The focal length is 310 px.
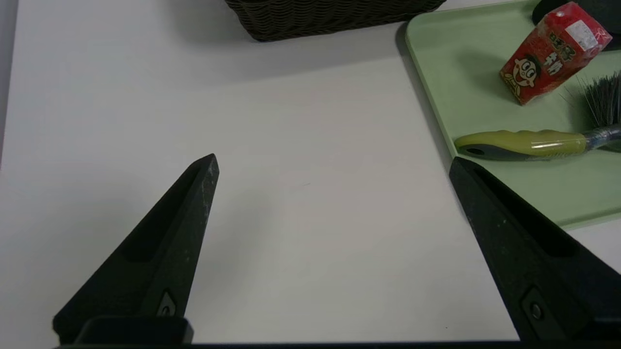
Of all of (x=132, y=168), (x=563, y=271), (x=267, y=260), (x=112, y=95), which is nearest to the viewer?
(x=563, y=271)

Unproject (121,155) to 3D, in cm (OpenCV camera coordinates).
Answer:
(-18.4, -2.1, 30.3)

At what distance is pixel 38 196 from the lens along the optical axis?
286 mm

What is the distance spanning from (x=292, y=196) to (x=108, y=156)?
0.602 feet

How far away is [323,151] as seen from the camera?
311 mm

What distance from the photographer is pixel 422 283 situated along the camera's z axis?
0.27m

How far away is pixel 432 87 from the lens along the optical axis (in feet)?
1.12

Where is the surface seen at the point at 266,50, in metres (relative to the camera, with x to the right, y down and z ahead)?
(-0.050, -0.143, 0.354)

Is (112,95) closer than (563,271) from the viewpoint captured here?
No

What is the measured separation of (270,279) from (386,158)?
15.9 cm

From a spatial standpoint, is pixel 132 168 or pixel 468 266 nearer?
pixel 468 266

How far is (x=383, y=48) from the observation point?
1.185ft

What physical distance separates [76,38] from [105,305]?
0.41 meters

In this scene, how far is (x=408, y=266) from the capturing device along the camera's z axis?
275 millimetres

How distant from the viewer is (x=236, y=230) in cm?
28.2

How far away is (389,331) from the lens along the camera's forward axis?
256 mm

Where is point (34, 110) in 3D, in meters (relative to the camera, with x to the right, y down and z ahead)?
(-0.283, -0.068, 0.317)

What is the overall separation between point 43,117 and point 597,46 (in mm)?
513

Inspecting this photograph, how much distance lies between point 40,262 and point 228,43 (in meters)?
0.28

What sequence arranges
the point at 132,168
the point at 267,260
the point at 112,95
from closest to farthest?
the point at 267,260 < the point at 132,168 < the point at 112,95

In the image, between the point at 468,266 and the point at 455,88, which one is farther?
the point at 455,88

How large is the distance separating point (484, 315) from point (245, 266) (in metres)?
0.21

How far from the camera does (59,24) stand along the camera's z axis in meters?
0.36
